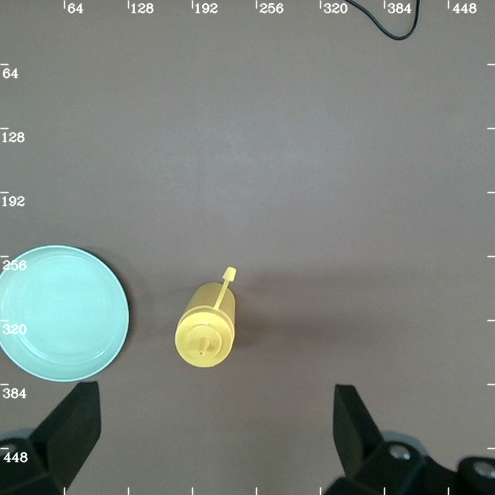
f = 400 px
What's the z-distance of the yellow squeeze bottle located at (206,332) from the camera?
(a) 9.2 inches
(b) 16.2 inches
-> (b)
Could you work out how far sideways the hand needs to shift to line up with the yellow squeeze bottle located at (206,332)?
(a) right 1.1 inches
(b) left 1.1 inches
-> (b)
